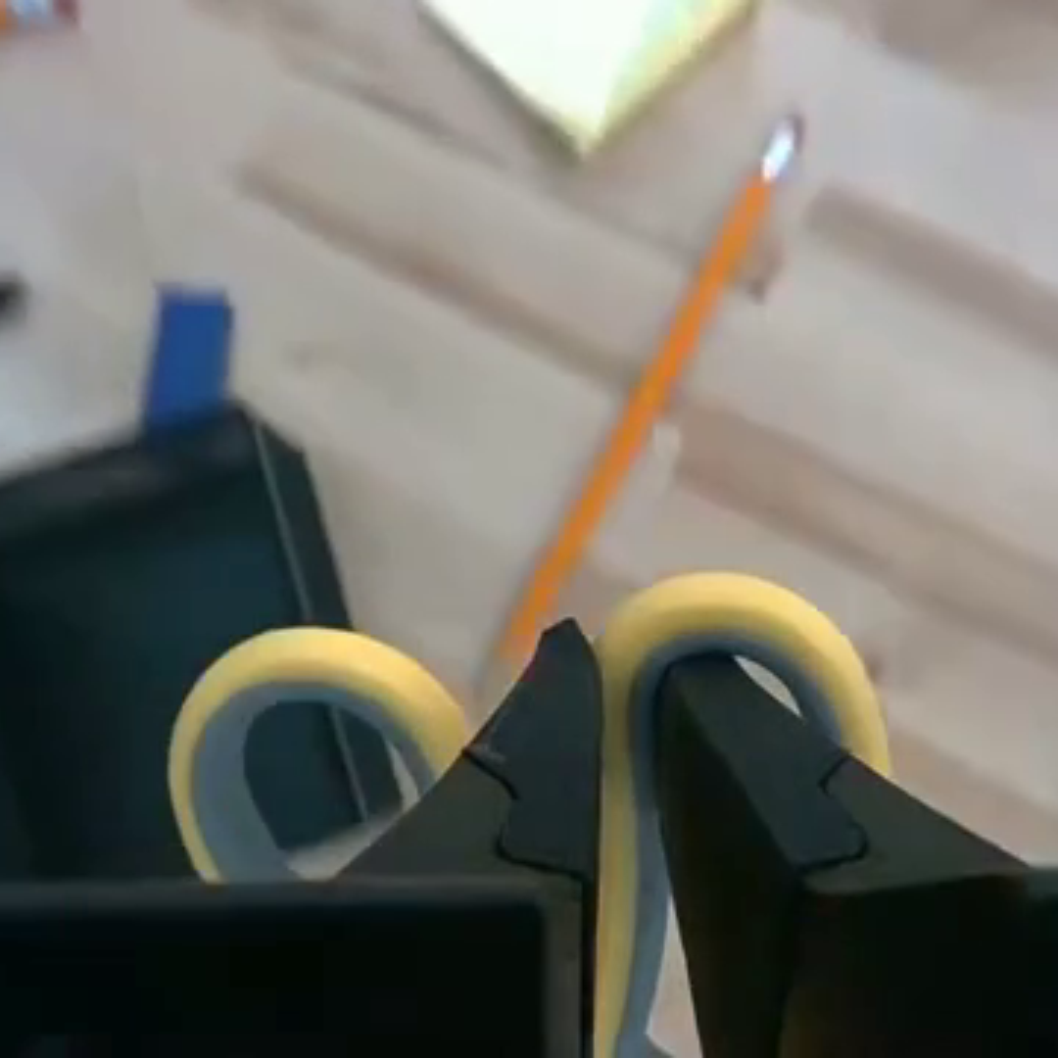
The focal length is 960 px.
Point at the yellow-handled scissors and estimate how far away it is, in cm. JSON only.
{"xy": [730, 615], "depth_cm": 9.8}
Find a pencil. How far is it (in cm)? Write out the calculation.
Location: (724, 260)
Opposite edges: (506, 659), (798, 125)
Size in the image = sqrt((798 - 506)^2 + (659 - 125)^2) = 609 px
True size: about 17.6 cm
Distance from the camera = focal length * true size / size in the image = 960 * 17.6 / 609 = 27.7 cm
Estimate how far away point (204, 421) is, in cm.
24.9
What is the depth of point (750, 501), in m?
0.264
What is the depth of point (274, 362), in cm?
27.5
